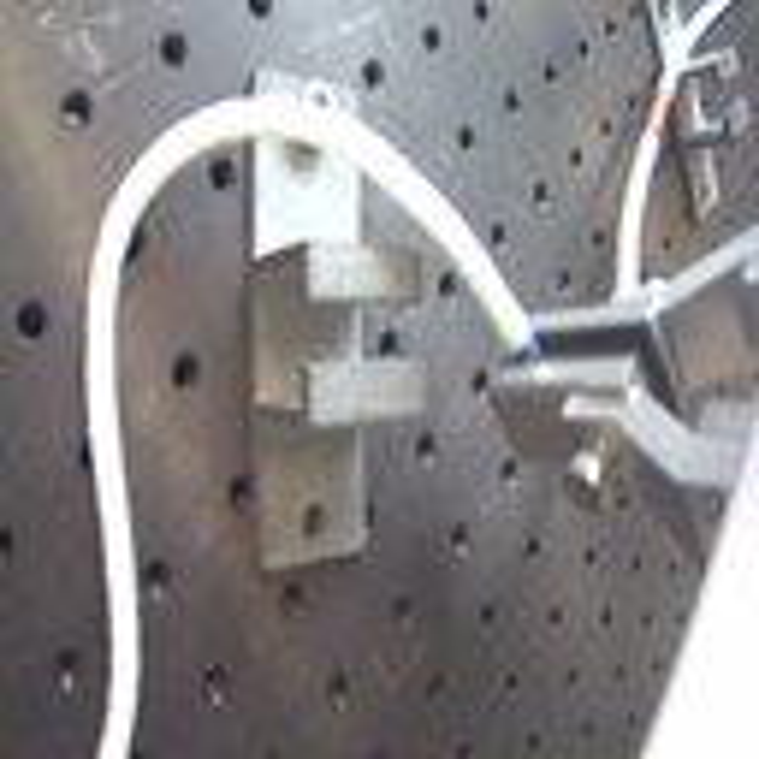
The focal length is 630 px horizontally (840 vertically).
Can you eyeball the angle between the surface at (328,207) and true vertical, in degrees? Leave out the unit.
89
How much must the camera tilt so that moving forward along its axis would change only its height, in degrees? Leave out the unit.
36
